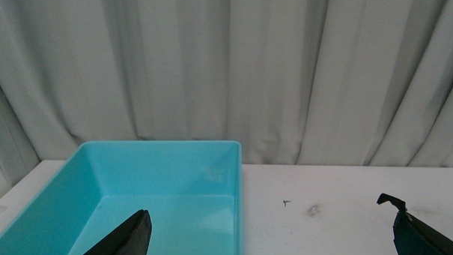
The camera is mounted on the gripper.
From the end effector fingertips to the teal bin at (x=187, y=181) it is 39.7 centimeters.
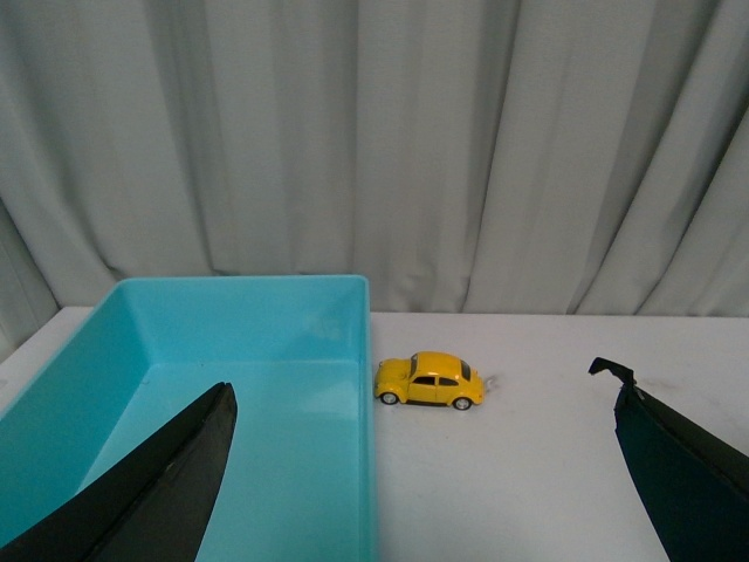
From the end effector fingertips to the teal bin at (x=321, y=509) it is 29.3 centimeters.
